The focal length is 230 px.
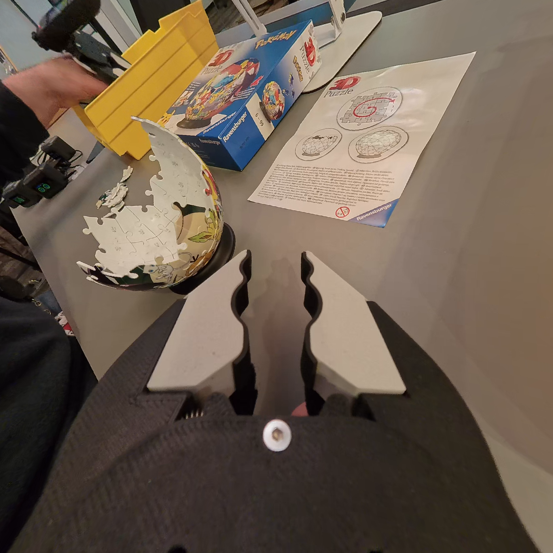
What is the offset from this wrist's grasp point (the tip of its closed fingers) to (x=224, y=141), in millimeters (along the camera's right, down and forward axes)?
(-58, -137, 107)

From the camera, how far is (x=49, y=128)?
1.336m

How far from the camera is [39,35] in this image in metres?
0.374

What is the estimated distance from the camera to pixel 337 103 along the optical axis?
275 mm

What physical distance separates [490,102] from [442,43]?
120 mm

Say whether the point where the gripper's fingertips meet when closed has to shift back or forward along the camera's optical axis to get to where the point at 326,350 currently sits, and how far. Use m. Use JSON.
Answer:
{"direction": "back", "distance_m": 0.079}

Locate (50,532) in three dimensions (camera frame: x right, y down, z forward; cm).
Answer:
(-3.9, 4.4, 4.0)

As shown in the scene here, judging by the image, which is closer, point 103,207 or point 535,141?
point 535,141

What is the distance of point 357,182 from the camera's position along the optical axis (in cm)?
20.7

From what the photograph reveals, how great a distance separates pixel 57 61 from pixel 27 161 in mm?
178

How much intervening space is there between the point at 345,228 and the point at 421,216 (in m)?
0.054

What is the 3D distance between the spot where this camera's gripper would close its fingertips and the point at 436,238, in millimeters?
108

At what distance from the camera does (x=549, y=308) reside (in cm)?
11.8

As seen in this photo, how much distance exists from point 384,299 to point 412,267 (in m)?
0.029

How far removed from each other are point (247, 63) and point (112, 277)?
0.330 metres

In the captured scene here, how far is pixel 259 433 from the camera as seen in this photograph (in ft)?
0.164

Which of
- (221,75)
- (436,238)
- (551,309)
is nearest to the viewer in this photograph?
(551,309)

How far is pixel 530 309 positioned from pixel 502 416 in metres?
0.057

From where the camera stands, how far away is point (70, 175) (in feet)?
2.127

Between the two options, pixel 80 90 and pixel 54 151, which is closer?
pixel 80 90

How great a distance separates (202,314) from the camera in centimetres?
8.6

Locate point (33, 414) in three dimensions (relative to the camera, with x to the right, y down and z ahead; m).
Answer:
(-0.205, 0.116, 0.196)

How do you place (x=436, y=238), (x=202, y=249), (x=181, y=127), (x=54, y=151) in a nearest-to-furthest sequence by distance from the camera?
1. (x=436, y=238)
2. (x=202, y=249)
3. (x=181, y=127)
4. (x=54, y=151)

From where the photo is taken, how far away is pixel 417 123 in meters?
0.210

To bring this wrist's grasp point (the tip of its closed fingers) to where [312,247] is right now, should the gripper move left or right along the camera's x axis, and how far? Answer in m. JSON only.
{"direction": "right", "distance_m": 0.030}

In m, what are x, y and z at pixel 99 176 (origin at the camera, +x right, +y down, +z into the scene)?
(-0.401, -0.226, 0.525)

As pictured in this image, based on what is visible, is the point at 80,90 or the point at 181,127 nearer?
the point at 181,127
